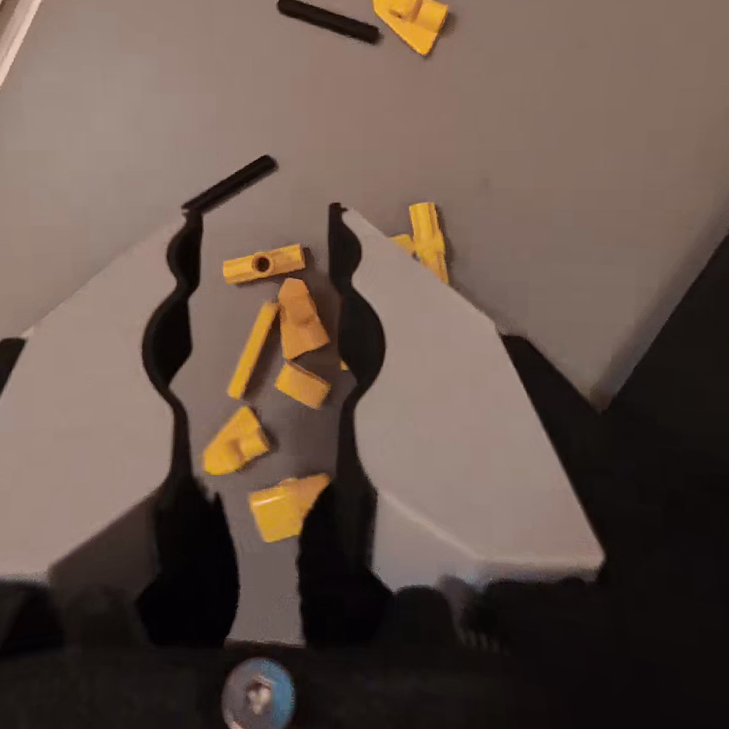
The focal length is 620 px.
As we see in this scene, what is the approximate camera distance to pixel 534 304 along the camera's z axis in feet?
0.609

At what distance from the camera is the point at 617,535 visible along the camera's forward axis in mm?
75

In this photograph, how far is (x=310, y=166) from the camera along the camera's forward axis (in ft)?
0.586

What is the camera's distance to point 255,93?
0.573 ft

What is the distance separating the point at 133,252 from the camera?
10.6cm

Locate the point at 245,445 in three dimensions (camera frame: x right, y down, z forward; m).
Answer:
(-0.037, 0.022, 0.186)

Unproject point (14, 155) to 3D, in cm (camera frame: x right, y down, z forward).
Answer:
(-11.5, -6.9, 17.8)

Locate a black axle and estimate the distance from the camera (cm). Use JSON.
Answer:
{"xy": [229, 183], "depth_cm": 17.7}

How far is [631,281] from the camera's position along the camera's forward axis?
7.26 inches

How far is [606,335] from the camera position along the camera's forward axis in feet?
0.614

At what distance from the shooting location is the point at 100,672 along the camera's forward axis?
53 millimetres
